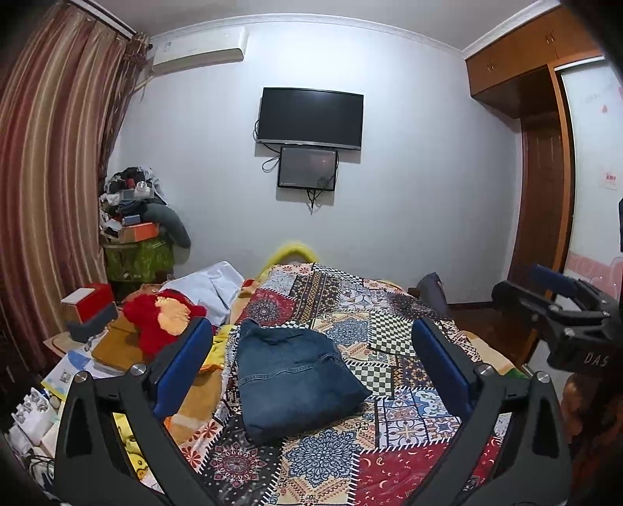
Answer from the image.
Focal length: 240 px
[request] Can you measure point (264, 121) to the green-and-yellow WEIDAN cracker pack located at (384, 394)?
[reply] I don't see a green-and-yellow WEIDAN cracker pack.
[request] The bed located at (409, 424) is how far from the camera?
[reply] About 0.32 metres.
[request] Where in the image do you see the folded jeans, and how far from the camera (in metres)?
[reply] (296, 378), 0.43 metres
